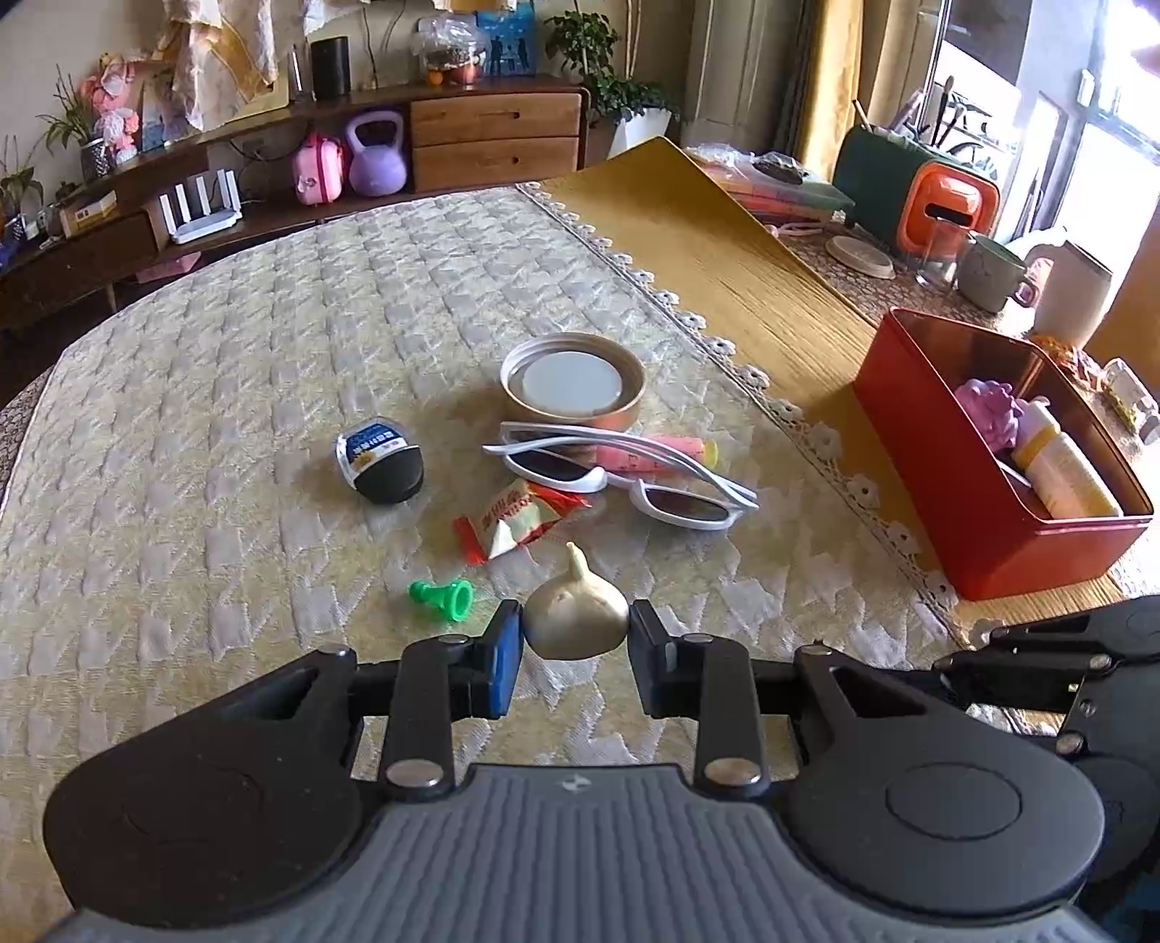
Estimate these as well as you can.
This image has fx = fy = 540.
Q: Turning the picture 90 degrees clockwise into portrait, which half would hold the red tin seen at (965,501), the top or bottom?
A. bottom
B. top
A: A.
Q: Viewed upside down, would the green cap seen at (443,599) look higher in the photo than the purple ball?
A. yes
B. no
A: A.
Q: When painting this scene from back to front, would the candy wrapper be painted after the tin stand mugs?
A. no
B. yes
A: B.
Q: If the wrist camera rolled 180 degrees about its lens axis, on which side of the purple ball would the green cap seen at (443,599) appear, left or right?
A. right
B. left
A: A.
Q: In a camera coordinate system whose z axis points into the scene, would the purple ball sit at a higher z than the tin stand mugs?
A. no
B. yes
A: A.
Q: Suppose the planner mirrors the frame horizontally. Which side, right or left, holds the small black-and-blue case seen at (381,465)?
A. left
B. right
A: B.
